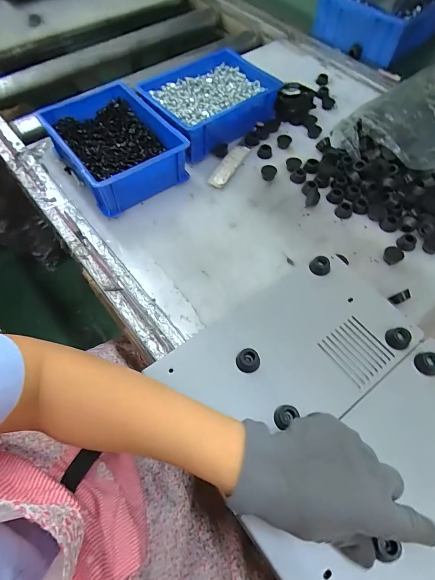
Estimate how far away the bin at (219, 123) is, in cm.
55.9
